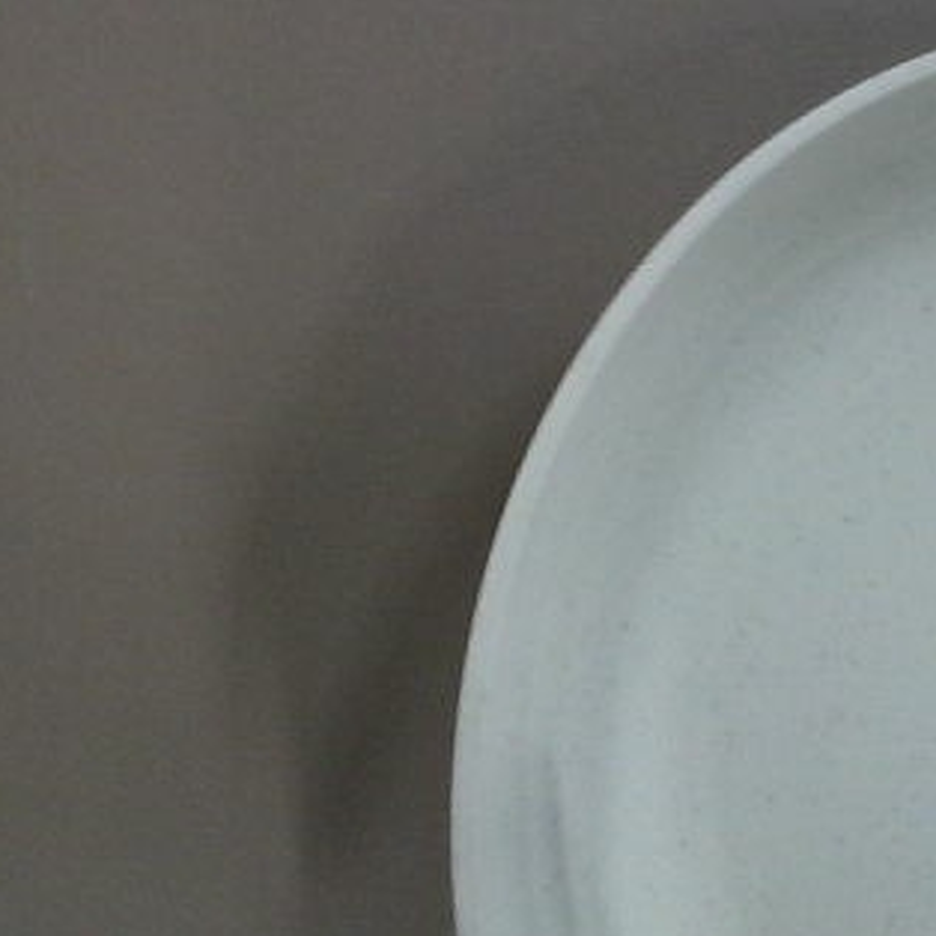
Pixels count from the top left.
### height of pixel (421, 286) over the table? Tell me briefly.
Relative to the table, the height of pixel (421, 286) is 0 millimeters.

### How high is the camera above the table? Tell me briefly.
The lens's height over the table is 183 millimeters.

